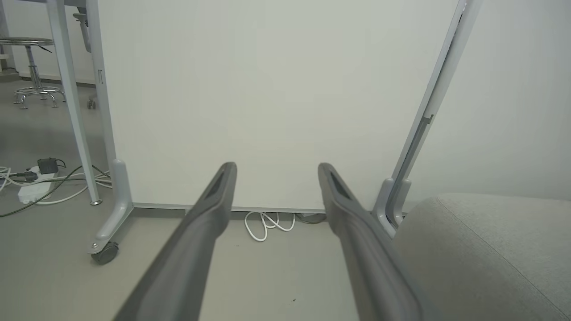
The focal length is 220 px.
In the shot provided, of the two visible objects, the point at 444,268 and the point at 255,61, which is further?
the point at 255,61

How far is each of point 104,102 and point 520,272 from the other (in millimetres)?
1020

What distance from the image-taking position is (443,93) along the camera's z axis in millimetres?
720

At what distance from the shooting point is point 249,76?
62.3cm

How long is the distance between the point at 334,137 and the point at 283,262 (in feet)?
1.471

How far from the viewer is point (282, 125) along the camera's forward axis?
0.698 meters

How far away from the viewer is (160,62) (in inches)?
22.74

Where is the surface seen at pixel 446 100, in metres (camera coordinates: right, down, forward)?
(0.550, -0.183, 0.731)

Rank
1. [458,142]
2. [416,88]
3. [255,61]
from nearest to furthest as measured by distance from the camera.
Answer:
[255,61]
[416,88]
[458,142]

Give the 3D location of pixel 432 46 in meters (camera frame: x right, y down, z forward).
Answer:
(0.446, -0.329, 0.649)

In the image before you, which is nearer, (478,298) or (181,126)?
(478,298)

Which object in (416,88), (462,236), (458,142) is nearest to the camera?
(462,236)

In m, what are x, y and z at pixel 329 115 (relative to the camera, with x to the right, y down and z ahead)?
(0.141, -0.125, 0.704)

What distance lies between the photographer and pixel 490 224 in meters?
0.454

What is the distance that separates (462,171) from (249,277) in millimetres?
918

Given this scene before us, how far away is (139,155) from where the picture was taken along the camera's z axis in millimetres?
679

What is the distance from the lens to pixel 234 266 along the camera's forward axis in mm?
671

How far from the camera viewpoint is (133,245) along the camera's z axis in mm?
680

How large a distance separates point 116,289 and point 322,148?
2.349ft

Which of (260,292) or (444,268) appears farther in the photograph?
(260,292)

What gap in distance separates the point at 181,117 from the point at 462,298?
2.654 ft

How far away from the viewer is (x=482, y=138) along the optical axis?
32.14 inches

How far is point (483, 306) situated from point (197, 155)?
2.552 ft
